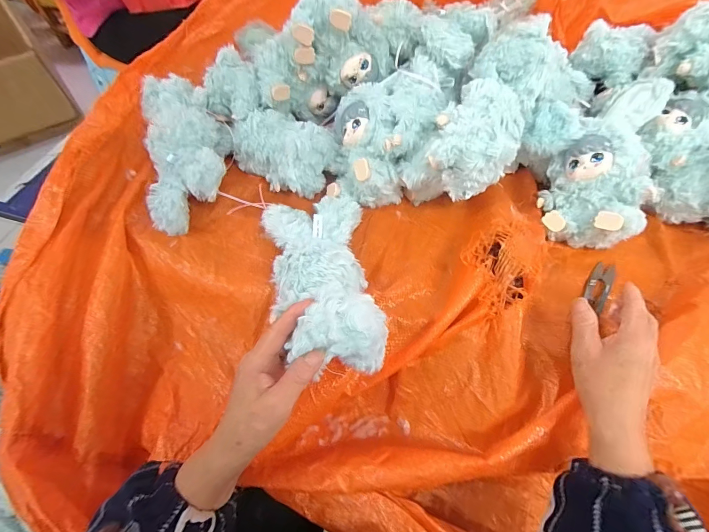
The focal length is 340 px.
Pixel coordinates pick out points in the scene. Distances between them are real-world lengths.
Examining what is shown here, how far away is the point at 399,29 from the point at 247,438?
0.497 m

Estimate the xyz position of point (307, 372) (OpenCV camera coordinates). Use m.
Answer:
(-0.039, 0.089, 0.284)

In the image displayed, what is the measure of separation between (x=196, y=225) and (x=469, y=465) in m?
0.413

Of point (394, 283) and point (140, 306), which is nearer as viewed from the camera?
point (394, 283)

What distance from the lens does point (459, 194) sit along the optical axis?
403 mm

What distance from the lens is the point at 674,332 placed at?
13.28 inches

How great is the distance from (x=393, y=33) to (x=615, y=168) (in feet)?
1.046

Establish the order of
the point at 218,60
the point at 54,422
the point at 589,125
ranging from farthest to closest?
1. the point at 218,60
2. the point at 589,125
3. the point at 54,422

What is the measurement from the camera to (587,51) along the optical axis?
49.3 centimetres

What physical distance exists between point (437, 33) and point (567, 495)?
19.53 inches

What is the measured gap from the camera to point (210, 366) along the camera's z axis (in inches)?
16.21

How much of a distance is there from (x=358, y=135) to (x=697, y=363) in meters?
0.427

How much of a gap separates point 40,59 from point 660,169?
6.180ft

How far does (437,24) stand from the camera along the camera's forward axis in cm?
42.1

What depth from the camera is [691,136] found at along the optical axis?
0.415 metres

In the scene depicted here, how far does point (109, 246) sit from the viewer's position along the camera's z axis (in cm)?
40.4

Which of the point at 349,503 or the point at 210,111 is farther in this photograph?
the point at 210,111

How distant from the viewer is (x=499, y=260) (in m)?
0.364

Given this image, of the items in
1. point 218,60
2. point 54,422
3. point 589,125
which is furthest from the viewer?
point 218,60

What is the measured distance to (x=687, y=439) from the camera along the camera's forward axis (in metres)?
0.331

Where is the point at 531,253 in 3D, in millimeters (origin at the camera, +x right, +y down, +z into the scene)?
(188, -13, 361)

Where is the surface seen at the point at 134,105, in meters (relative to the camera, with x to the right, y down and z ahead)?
(-0.308, -0.224, 0.478)

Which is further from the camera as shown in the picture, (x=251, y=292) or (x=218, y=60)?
(x=218, y=60)
